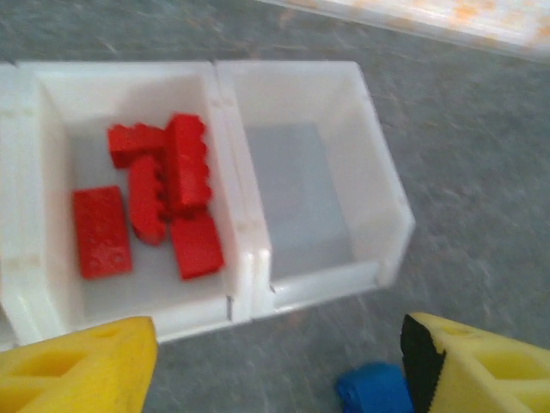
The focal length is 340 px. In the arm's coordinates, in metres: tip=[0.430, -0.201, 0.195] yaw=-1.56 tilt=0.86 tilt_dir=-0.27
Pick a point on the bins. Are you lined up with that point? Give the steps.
Bins: at (258, 275)
Spot straight below the gripper: (205, 335)
Error right in the image ≈ 0.024 m
Error up in the image ≈ 0.035 m
Image right, in the arm's axes = (cos(yaw), sin(yaw)) = (cos(-1.56), sin(-1.56)) = (0.011, -1.000)
Image up, in the arm's axes = (-sin(yaw), cos(yaw)) = (1.000, 0.011)
Move = error right × image right + error up × image up = 0.024 × (0.011, -1.000) + 0.035 × (1.000, 0.011) = (0.035, -0.024) m
New position = tip + move = (0.430, -0.201) + (0.035, -0.024) = (0.465, -0.225) m
Length of the move = √(0.035² + (-0.024)²) = 0.042 m
Lined up (within 0.02 m)? 0.042 ≥ 0.02, so no
